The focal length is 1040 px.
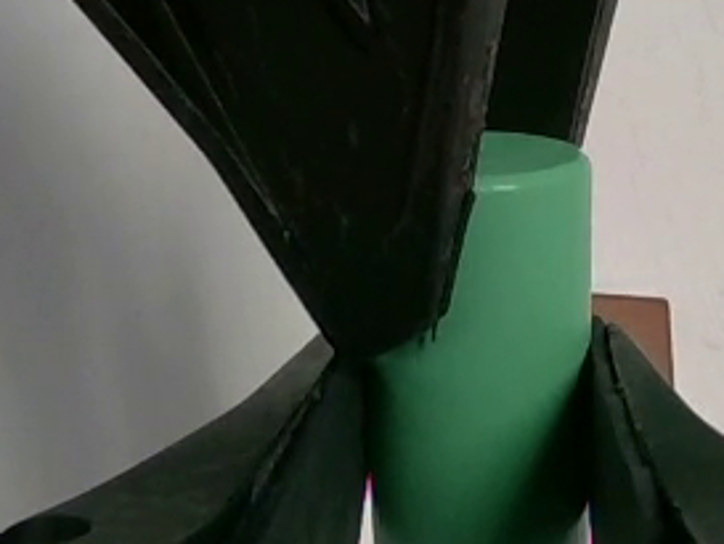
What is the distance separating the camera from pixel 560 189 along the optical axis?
11.8cm

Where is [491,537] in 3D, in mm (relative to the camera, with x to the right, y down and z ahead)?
(16, 33, 129)

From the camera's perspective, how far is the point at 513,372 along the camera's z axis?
121 millimetres

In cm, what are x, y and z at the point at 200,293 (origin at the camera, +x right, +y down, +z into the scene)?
(-4.9, 0.6, 33.3)

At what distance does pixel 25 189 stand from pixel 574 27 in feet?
0.807

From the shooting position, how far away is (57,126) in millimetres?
350

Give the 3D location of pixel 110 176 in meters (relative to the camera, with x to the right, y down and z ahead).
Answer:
(-0.079, -0.031, 0.345)

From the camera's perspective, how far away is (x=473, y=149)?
0.108 meters

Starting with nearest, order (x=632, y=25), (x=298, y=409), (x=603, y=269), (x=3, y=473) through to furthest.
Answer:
(x=298, y=409)
(x=3, y=473)
(x=603, y=269)
(x=632, y=25)

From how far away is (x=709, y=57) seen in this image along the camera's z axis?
37.8 centimetres

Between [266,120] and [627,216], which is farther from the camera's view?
[627,216]

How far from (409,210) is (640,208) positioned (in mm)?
264

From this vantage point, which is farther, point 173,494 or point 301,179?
point 301,179

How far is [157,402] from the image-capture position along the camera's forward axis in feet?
1.054

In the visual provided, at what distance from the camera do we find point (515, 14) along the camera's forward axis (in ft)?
0.448

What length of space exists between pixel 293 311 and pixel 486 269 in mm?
220

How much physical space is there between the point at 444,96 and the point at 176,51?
3.1 cm

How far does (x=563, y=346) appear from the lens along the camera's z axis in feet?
0.408

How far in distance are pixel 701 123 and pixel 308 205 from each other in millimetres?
290

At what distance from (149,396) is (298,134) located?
22.3 cm

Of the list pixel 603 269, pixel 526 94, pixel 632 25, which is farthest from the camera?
pixel 632 25

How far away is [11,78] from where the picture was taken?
35.5cm

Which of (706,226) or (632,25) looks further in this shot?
(632,25)
